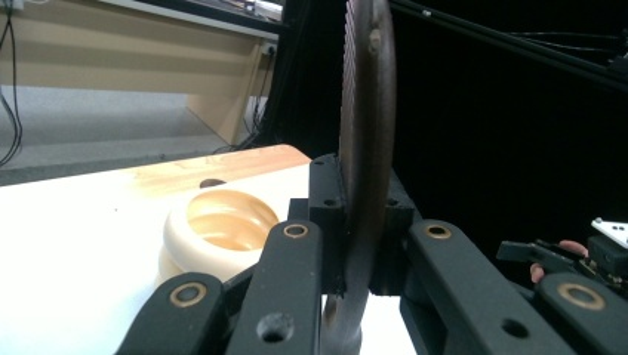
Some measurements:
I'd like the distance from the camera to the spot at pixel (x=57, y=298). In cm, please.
25.8 cm

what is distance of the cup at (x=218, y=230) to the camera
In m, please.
0.289 m

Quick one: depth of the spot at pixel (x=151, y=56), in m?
1.412 m

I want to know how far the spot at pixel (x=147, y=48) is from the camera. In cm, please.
137.9 cm

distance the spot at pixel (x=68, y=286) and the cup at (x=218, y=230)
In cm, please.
13.1 cm

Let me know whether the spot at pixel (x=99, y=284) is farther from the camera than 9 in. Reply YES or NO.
YES

